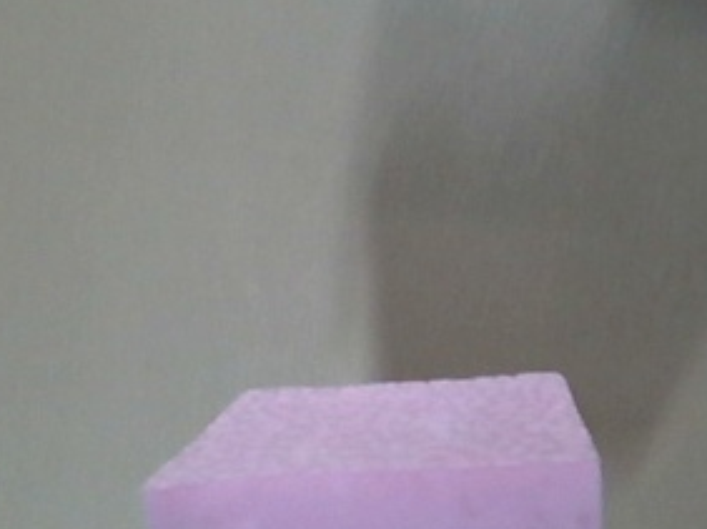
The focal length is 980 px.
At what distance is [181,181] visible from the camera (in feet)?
0.774

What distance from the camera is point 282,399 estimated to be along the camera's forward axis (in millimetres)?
169

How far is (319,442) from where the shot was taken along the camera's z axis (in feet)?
0.462

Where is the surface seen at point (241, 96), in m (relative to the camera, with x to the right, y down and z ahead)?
(-0.025, -0.039, 0.230)

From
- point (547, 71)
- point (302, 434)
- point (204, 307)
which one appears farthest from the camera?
point (204, 307)

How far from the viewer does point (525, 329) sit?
223mm

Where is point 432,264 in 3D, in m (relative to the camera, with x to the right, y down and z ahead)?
(0.019, 0.000, 0.226)

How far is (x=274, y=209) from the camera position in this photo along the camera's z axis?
232mm

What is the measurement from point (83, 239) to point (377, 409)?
11.3 centimetres

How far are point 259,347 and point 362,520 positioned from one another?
0.378 ft

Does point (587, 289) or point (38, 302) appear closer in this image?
point (587, 289)

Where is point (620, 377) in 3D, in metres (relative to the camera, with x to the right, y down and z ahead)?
(0.062, 0.026, 0.220)

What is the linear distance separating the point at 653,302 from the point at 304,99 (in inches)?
3.65

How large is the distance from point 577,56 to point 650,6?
0.062 ft

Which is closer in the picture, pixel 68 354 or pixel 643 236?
pixel 643 236

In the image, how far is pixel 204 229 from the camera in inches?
9.30

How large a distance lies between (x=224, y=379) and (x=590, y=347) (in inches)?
3.47

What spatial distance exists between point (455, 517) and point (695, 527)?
0.401 ft

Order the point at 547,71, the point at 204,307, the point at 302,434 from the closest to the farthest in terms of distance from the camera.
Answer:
the point at 302,434
the point at 547,71
the point at 204,307

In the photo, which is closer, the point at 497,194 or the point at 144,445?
the point at 497,194

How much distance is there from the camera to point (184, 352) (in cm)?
24.1

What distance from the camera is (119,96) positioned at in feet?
0.776

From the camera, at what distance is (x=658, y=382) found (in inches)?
8.61
